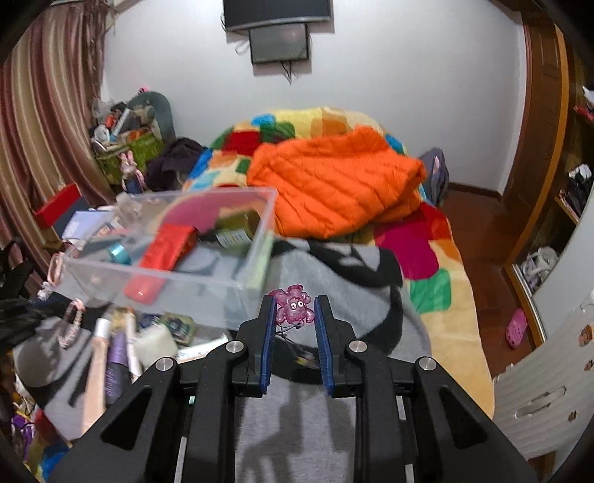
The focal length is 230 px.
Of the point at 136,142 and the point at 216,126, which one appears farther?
the point at 216,126

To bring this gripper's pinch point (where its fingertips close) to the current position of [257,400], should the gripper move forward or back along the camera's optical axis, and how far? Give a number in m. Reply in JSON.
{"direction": "forward", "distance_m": 0.023}

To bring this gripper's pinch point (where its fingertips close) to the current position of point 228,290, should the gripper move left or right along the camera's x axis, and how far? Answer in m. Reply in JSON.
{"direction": "left", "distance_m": 0.049}

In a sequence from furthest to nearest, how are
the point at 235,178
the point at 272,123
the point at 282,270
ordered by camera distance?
the point at 272,123
the point at 235,178
the point at 282,270

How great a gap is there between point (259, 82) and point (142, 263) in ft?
5.384

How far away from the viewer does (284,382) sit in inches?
6.56

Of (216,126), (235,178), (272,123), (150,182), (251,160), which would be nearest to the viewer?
(235,178)

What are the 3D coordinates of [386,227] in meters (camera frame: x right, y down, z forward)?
(0.224, -0.047, 0.512)

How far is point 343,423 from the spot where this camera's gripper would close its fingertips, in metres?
0.106

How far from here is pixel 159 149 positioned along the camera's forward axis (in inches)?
60.21

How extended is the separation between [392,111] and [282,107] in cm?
82.5

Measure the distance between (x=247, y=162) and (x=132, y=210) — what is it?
1.636 ft

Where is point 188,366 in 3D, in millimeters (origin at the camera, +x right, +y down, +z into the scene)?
(-37, 43, 68)

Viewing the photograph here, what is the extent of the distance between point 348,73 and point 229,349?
5.770ft

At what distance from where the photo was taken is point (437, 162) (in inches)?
51.41

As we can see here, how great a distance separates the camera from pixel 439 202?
1.480 metres

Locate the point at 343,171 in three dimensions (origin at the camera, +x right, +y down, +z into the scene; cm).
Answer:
(11.9, -17.3, 50.0)

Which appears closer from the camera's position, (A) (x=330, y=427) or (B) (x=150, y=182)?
(A) (x=330, y=427)

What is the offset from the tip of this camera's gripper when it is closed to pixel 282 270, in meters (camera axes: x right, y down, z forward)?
(-0.012, -0.009, 0.138)

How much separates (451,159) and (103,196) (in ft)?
9.722

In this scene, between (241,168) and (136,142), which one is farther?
(136,142)

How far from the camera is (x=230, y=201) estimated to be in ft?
0.961

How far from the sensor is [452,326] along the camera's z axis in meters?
0.327

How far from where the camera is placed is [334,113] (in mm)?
781

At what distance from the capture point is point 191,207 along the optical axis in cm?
30.1

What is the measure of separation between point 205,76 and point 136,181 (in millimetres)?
1028

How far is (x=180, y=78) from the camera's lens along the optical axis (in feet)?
4.282
